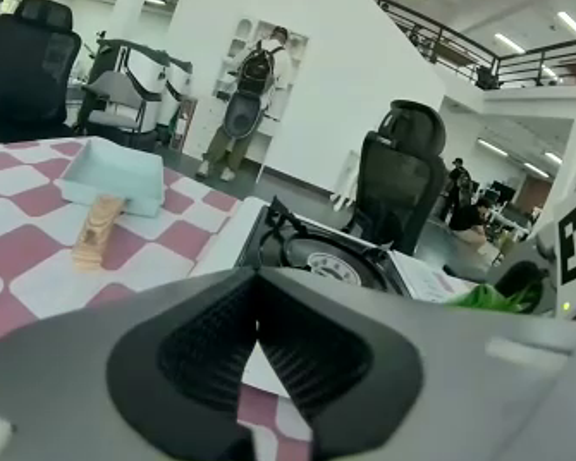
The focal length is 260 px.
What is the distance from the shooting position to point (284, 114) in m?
3.001

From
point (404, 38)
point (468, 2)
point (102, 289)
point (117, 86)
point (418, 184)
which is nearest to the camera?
point (102, 289)

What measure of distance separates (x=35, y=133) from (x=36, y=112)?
13.0 cm

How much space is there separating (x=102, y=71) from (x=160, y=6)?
3622 mm

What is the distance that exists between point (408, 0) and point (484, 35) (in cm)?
232.9

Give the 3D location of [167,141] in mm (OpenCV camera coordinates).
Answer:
(-1417, -983, 2700)

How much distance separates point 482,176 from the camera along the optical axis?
17.538 feet

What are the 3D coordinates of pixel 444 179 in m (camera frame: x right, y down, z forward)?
(0.471, -0.126, 0.722)

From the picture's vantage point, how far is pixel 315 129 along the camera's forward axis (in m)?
3.111

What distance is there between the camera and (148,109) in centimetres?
208.4

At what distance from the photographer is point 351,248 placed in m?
0.368

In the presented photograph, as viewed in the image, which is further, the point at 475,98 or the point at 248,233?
the point at 475,98

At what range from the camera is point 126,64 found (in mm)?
1664

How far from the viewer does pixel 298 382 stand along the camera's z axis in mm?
93

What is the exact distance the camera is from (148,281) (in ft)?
0.933

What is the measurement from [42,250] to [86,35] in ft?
20.259

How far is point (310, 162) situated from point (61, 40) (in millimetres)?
2934

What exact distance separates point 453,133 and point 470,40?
199.3 centimetres

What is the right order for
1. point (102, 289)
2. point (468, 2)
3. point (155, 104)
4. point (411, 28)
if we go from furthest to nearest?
point (468, 2) > point (411, 28) > point (155, 104) > point (102, 289)

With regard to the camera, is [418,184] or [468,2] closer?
[418,184]

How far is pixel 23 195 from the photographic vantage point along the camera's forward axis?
0.257 meters

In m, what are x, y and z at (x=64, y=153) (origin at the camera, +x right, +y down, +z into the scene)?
(-0.436, -0.120, 0.384)

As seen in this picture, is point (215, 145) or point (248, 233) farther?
point (215, 145)
